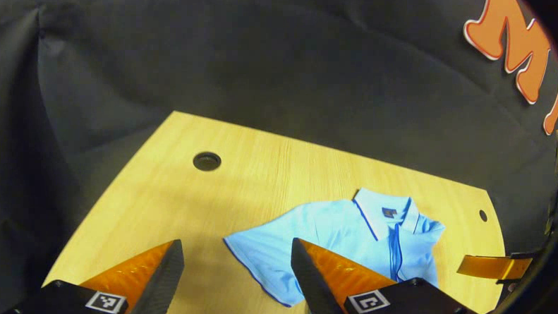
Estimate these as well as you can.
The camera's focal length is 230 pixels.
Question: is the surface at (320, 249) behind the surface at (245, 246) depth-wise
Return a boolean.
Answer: false

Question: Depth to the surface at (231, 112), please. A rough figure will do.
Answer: It's 48 centimetres away.

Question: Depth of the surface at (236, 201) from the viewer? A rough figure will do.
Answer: Close to 37 centimetres.

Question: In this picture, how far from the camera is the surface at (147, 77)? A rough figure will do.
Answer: The camera is 37 centimetres from the surface at (147, 77).

